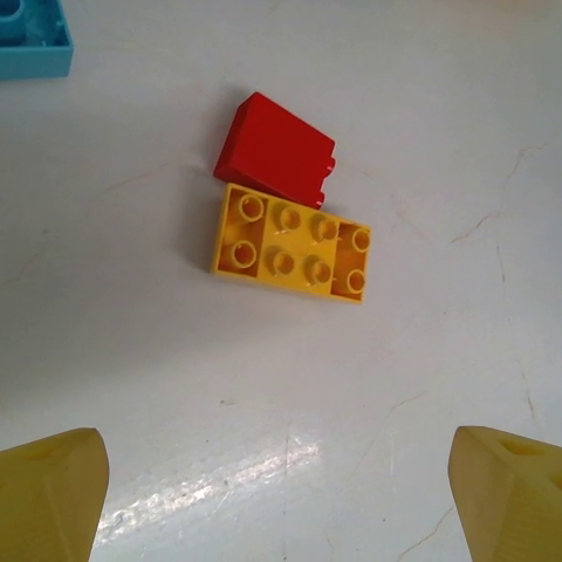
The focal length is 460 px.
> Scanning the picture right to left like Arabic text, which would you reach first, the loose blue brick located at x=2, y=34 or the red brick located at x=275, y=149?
the red brick
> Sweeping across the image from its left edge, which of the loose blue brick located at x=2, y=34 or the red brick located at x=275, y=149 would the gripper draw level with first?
the loose blue brick
